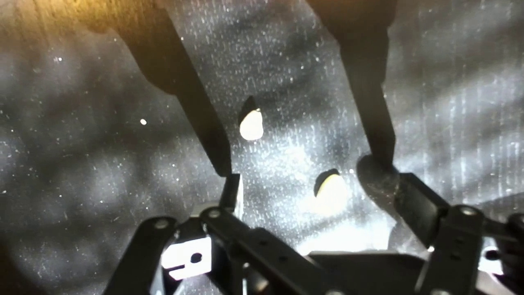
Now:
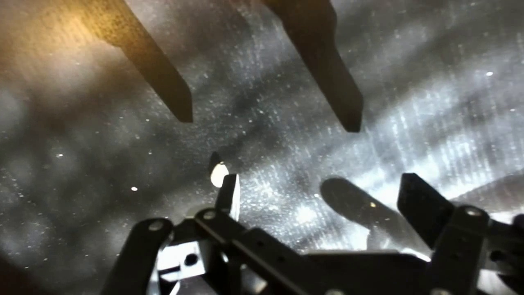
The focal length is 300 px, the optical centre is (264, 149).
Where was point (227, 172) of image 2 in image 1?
[261, 124]
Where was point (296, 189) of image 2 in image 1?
[331, 159]
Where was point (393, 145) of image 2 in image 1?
[445, 129]
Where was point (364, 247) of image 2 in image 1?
[384, 242]
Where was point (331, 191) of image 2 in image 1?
[368, 169]
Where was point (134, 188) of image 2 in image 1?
[143, 121]
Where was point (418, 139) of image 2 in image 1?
[472, 128]
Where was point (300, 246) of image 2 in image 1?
[318, 227]
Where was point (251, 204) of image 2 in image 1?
[276, 167]
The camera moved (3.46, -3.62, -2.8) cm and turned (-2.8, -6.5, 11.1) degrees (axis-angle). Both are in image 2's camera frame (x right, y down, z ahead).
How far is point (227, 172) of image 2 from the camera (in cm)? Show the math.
Match in image 1: (261, 124)
Lens distortion: small
Corrected for the turn = (261, 124) rotated by (2.8, 6.5, -11.1) degrees = (289, 107)
Parallax in y = 107 − 172 = -65 px
Pixels from centre = 107 − 149 = -42 px
Depth = (focal length × move down − pixels from centre × move ahead) / parallax = (300 × (-3.62) − (-42) × (-2.8)) / (-65) = (-1086 − 117.6) / (-65) = -1203.6 / (-65) = 18.5 cm
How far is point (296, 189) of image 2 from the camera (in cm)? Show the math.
Match in image 1: (331, 159)
Lens distortion: small
Corrected for the turn = (331, 159) rotated by (2.8, 6.5, -11.1) degrees = (367, 128)
Parallax in x = 367 − 296 = 71 px
Pixels from centre = 367 − 264 = 103 px
Depth = (focal length × move right − pixels from centre × move ahead) / parallax = (300 × 3.46 − 103 × (-2.8)) / 71 = (1038 − (-288.4)) / 71 = 1326.4 / 71 = 18.7 cm
